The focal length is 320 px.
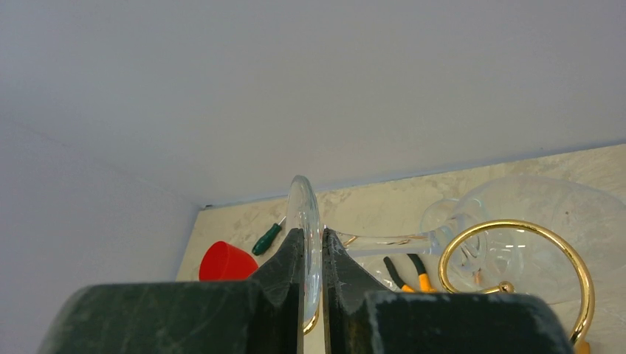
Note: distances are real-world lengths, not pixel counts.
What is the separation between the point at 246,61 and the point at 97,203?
2.178 feet

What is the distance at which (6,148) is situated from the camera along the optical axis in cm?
68.7

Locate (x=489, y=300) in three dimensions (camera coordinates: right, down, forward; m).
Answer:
(0.017, 0.012, 0.033)

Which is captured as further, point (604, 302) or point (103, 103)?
point (103, 103)

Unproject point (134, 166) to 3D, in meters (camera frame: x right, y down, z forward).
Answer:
(-0.465, -0.038, 0.802)

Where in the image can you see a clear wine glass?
(303,210)

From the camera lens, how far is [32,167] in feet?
2.349

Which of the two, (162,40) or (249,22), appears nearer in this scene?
(249,22)

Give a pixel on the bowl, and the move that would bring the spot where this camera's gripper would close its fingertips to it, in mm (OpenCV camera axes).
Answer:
[531,214], offset (292, 19, 284)

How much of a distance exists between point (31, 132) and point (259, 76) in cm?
65.2

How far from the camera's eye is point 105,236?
31.87 inches

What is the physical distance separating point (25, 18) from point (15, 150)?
472 millimetres

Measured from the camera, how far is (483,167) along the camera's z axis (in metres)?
0.512

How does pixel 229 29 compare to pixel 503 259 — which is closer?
pixel 229 29

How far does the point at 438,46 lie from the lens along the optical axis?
329 millimetres

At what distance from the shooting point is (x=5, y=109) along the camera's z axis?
2.074 ft

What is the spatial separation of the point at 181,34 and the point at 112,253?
686 mm

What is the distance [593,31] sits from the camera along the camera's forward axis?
0.290 meters

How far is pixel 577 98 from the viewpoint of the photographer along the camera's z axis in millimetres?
363
